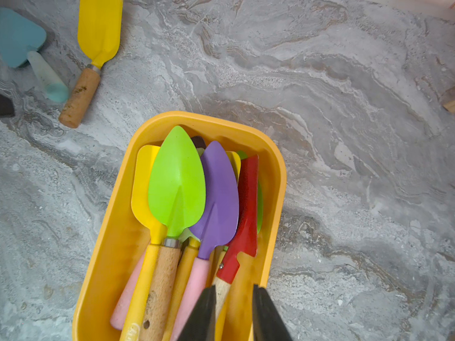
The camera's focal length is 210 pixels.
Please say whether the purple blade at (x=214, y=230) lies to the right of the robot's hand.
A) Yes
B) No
B
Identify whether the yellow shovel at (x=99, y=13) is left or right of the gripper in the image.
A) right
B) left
B
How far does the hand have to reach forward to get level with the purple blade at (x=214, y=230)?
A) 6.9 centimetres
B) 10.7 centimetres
B
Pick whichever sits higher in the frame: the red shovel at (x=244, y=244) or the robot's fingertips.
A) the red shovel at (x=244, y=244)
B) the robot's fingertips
A
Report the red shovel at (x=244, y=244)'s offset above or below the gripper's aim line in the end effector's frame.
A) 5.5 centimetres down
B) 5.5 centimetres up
A
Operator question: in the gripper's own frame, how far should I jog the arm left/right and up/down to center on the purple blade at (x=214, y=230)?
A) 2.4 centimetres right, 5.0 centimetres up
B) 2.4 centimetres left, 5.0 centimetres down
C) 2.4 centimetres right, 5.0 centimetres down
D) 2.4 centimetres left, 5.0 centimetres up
B
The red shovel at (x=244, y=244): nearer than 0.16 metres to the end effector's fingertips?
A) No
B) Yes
B
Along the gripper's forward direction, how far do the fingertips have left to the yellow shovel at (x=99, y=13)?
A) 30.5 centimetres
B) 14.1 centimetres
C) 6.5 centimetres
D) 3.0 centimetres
A
